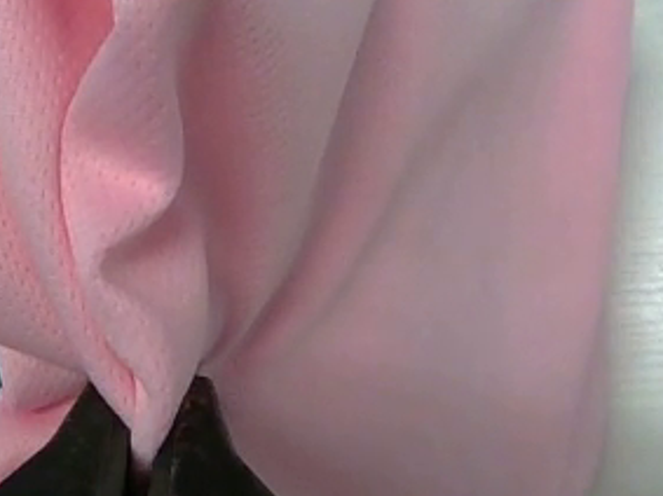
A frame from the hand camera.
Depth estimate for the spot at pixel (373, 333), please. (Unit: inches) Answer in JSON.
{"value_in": 6.8}

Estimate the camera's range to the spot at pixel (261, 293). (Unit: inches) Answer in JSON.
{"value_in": 5.5}

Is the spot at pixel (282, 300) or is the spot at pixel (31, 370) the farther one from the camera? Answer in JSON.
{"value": "spot at pixel (282, 300)"}

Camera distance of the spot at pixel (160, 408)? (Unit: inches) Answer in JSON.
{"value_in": 4.3}

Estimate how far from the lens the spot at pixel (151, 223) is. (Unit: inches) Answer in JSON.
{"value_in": 4.3}

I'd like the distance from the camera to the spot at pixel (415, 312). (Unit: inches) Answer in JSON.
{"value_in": 7.2}

